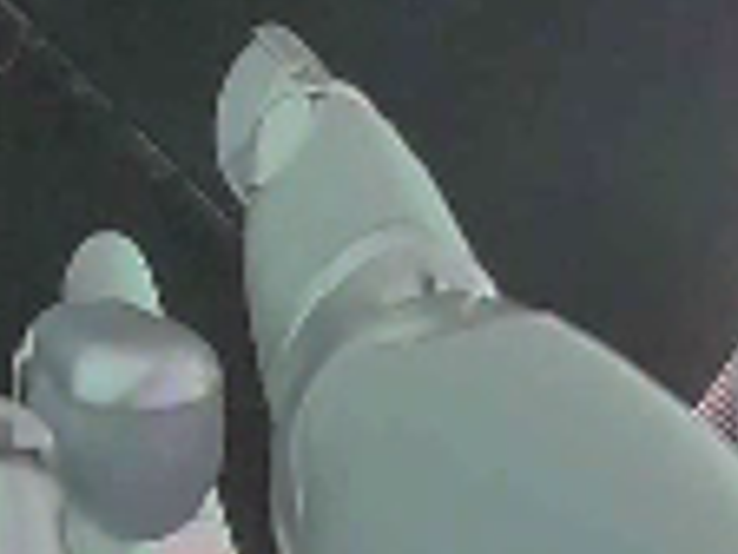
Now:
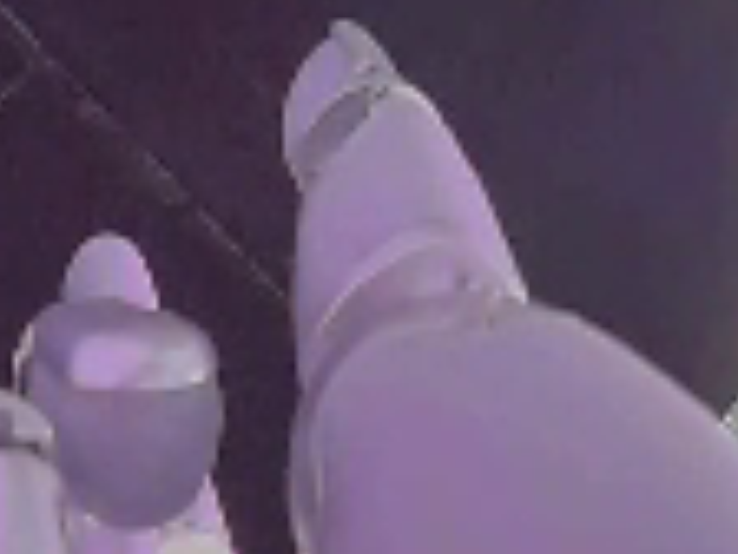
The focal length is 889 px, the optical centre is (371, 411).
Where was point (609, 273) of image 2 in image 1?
[607, 242]
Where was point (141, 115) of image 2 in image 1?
[131, 90]
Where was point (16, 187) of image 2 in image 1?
[8, 165]
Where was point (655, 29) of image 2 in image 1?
out of view
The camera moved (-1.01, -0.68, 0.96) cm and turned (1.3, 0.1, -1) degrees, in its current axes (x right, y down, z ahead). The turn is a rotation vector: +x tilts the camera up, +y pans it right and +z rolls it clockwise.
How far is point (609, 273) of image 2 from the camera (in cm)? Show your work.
Match in image 1: (607, 242)
Lens distortion: too large to triangulate
Depth by eye ≈ 112.4 cm
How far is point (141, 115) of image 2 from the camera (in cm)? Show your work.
Match in image 1: (131, 90)
Lens distortion: too large to triangulate
Depth by eye ≈ 94.0 cm
